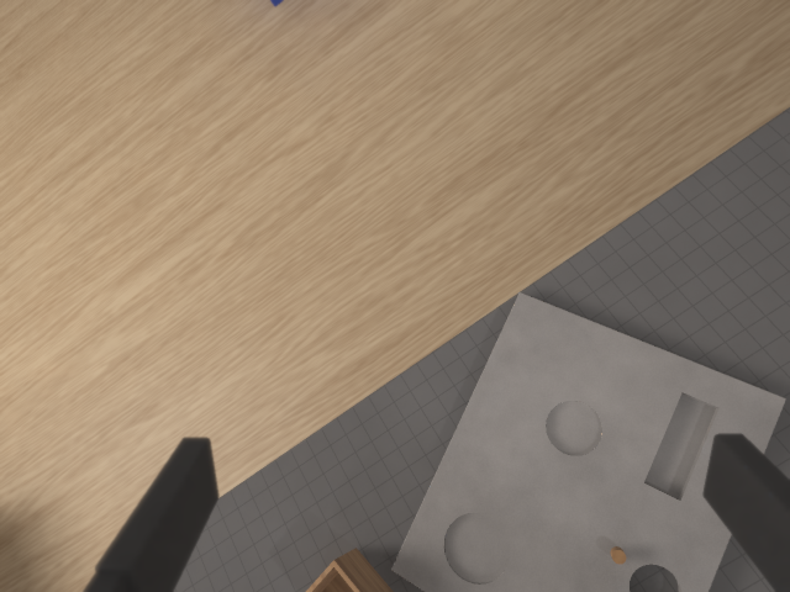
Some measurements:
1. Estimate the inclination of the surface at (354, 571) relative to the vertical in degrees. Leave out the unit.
0
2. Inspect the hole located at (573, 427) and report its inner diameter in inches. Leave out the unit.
1.4
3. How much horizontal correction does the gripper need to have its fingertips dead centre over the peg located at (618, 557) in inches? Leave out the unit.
3.1
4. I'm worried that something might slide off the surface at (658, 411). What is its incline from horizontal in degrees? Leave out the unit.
0
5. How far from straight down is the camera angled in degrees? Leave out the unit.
22
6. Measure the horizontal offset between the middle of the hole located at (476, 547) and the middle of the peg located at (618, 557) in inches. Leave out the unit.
3.4
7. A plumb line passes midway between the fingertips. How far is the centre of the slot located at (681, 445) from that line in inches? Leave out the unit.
3.6
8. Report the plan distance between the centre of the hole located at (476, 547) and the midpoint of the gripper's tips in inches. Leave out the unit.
2.9
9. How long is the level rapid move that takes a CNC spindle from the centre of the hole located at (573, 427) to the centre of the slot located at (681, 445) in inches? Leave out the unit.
2.5
